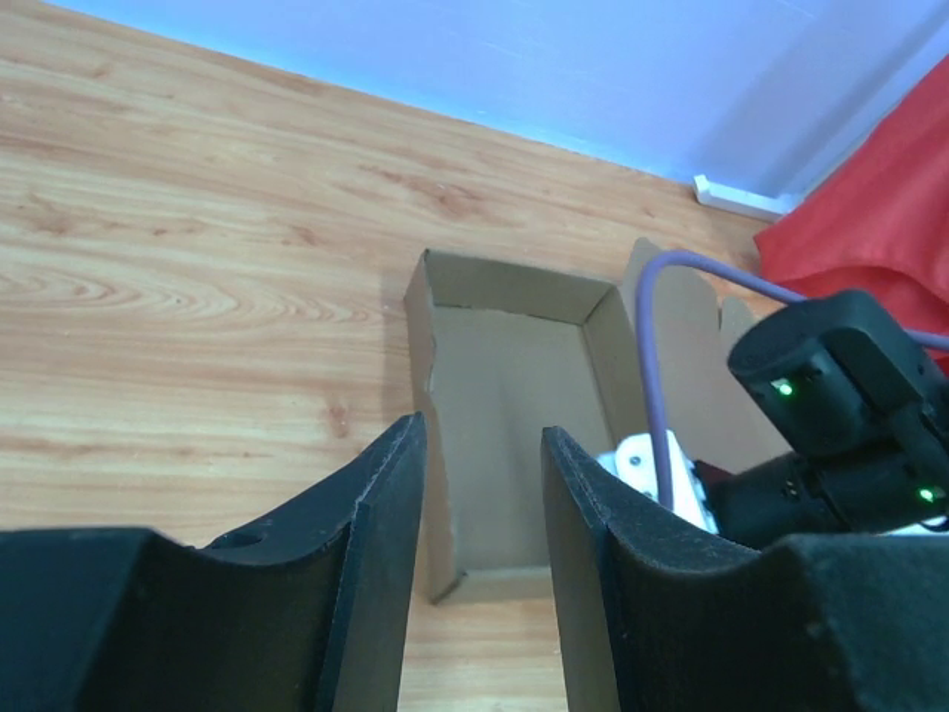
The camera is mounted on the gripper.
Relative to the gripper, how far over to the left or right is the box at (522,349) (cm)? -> right by 3.0
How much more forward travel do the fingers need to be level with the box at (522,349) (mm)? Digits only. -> 269
